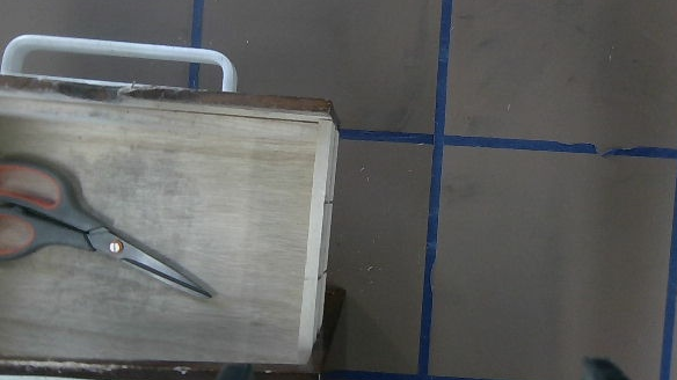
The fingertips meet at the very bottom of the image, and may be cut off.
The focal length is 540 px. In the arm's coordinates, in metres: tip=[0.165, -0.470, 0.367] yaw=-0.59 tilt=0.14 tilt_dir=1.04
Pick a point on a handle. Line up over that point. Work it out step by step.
Handle: pixel (31, 187)
Where the gripper would land: (392, 251)
Offset right in the picture ≈ -0.279 m
Offset up in the picture ≈ 0.066 m
Picture right, in the arm's axes = (cos(yaw), sin(yaw)) = (cos(-0.59), sin(-0.59)) = (0.831, -0.556)
Picture up, in the arm's axes = (-sin(yaw), cos(yaw)) = (0.556, 0.831)
Move = offset right * picture right + offset up * picture up = -0.279 * (0.831, -0.556) + 0.066 * (0.556, 0.831) = (-0.195, 0.210) m
Goal = tip + move = (0.165, -0.470) + (-0.195, 0.210) = (-0.030, -0.260) m
Distance to move = sqrt((-0.195)^2 + 0.210^2) = 0.287 m
Already lined up (within 0.02 m)? 0.287 >= 0.02, so no
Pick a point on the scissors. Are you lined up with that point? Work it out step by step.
Scissors: pixel (42, 213)
Where the gripper would land: (392, 251)
Offset right in the picture ≈ -0.269 m
Offset up in the picture ≈ 0.045 m
Picture right, in the arm's axes = (cos(yaw), sin(yaw)) = (cos(-0.59), sin(-0.59)) = (0.831, -0.556)
Picture up, in the arm's axes = (-sin(yaw), cos(yaw)) = (0.556, 0.831)
Move = offset right * picture right + offset up * picture up = -0.269 * (0.831, -0.556) + 0.045 * (0.556, 0.831) = (-0.199, 0.187) m
Goal = tip + move = (0.165, -0.470) + (-0.199, 0.187) = (-0.034, -0.283) m
Distance to move = sqrt((-0.199)^2 + 0.187^2) = 0.273 m
Lined up (within 0.02 m)? 0.273 >= 0.02, so no
